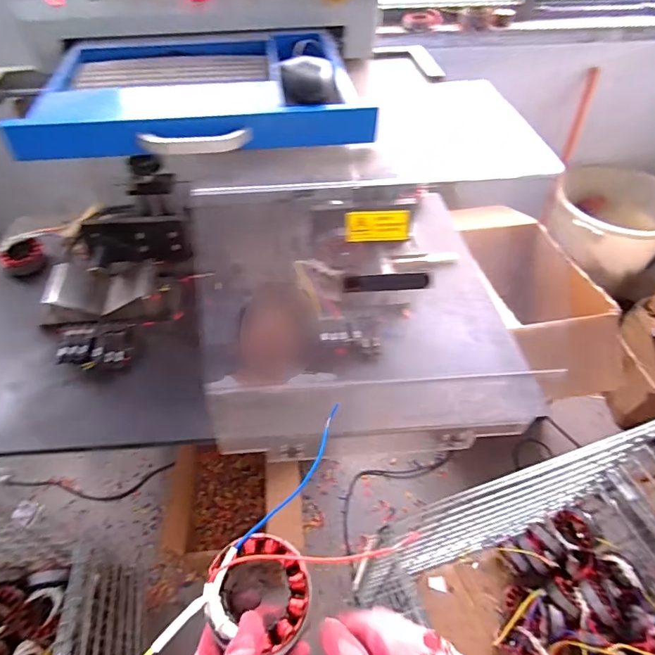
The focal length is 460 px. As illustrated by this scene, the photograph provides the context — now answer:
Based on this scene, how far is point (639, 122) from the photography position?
5.297 ft

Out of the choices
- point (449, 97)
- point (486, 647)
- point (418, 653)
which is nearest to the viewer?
point (418, 653)

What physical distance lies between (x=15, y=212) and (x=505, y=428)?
196.0cm

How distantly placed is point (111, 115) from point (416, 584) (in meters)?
1.179

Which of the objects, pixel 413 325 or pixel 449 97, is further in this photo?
pixel 413 325

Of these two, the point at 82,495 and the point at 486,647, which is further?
the point at 82,495

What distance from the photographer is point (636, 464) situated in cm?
104.7

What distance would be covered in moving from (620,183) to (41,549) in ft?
6.727

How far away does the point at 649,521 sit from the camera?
1.047 meters

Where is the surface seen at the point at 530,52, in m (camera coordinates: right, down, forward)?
(0.595, -0.824, 1.434)

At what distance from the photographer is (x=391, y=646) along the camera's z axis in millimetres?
324

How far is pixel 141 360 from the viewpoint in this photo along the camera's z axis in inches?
29.17

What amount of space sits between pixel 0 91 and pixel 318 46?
0.565 metres

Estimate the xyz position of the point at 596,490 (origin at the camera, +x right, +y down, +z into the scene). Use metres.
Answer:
(0.612, 0.375, 1.156)

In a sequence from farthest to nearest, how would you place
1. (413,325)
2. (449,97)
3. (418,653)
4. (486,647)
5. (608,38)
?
(608,38), (486,647), (413,325), (449,97), (418,653)

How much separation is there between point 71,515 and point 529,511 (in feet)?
4.229

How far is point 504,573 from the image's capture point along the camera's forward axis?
46.15 inches

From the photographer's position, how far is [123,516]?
1314mm

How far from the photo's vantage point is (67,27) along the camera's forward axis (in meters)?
0.686

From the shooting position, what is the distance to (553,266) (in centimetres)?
134.7

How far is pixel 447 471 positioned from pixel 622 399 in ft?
2.065

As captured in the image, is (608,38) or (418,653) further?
(608,38)

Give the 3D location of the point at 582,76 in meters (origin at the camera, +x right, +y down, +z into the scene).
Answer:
(0.764, -0.770, 1.486)
